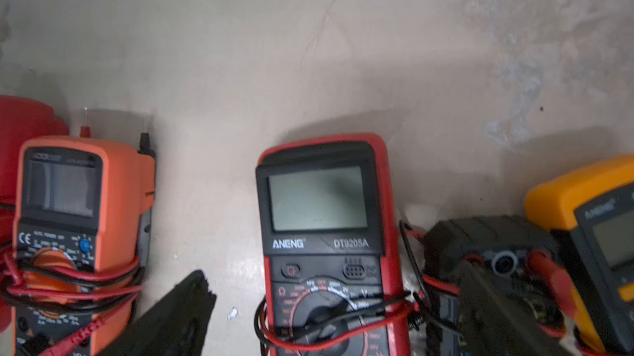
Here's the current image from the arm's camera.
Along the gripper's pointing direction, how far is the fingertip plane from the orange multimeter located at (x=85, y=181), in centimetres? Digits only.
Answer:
8
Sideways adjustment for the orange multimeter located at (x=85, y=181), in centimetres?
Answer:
left by 17
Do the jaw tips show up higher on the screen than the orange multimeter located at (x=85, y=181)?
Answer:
no
